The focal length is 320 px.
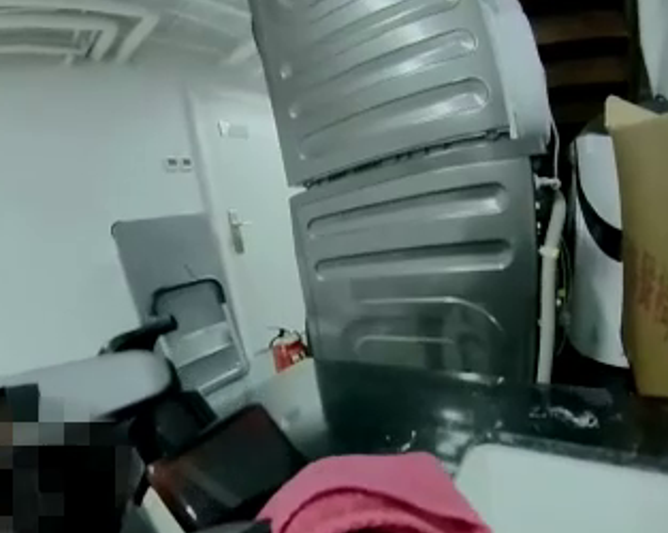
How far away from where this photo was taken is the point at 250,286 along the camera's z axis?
246.4 cm

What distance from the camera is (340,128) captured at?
2.210ft

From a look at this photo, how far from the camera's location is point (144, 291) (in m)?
1.63

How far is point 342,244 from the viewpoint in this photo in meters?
0.72

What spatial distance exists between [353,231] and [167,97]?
220.8 centimetres

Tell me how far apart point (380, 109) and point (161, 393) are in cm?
63.4

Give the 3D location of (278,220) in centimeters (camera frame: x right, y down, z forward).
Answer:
(-47.0, -40.3, 282.5)

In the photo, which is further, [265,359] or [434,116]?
[265,359]

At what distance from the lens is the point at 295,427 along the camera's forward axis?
0.948 feet

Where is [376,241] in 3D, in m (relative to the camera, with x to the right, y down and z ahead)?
(0.086, -0.051, 0.671)

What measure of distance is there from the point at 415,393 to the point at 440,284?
32.3cm

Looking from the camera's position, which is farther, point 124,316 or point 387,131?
point 124,316

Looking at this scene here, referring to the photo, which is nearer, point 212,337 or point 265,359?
point 212,337

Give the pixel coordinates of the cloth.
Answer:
(370, 512)

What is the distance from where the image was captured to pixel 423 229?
61.3cm

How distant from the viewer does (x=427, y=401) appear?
301 millimetres

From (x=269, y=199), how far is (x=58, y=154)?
1.61m

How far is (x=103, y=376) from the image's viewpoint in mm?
112
